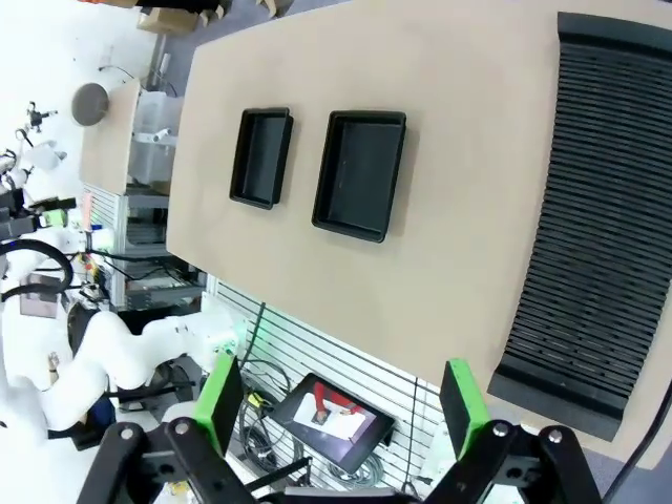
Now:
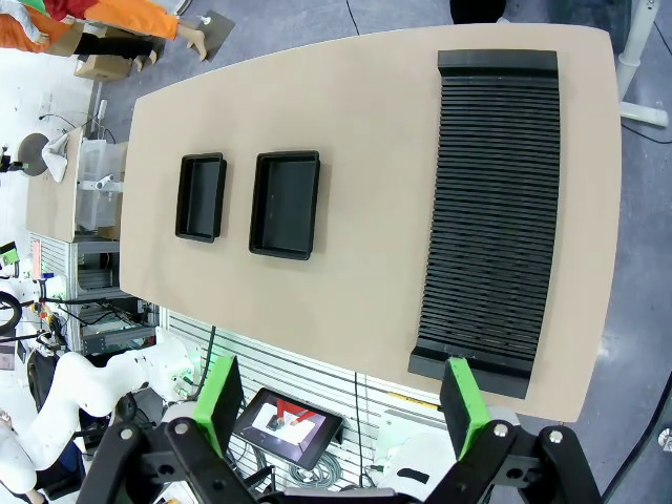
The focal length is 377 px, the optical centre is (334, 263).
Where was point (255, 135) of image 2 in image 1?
[328, 91]
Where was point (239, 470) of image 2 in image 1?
[273, 453]
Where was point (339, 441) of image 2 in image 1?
[387, 443]
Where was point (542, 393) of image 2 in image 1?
[627, 432]
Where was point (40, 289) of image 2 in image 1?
[86, 240]
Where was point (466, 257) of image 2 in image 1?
[574, 264]
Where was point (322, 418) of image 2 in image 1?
[373, 417]
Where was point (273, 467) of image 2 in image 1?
[310, 459]
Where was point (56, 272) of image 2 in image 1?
[104, 224]
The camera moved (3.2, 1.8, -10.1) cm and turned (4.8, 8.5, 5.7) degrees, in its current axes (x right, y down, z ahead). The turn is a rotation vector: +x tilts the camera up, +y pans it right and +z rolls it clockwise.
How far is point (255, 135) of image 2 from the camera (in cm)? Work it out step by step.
Match in image 1: (328, 91)
Lens distortion: too large to triangulate
Depth by eye ≈ 72.3 cm
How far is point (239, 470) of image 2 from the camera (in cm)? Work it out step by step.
Match in image 1: (273, 453)
Lens distortion: too large to triangulate
Depth by eye ≈ 100.1 cm
